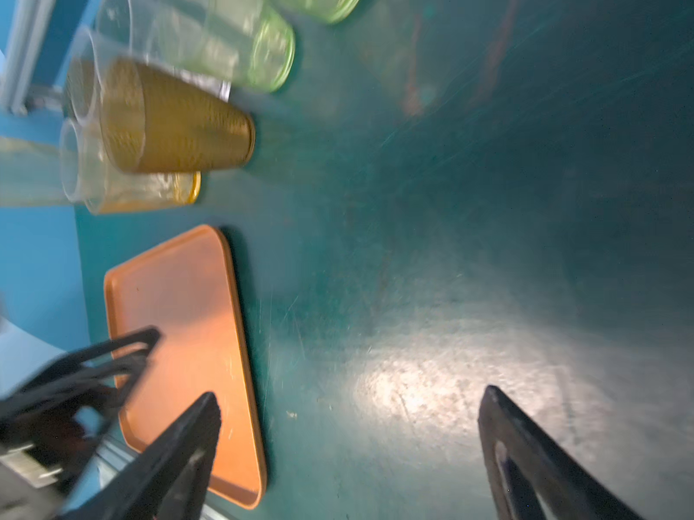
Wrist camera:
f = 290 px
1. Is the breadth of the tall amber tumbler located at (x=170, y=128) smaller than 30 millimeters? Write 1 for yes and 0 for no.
0
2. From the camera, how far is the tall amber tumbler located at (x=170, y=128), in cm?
20.5
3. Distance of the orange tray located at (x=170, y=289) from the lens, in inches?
15.1
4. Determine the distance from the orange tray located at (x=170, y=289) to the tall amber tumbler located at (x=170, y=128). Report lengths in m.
0.248
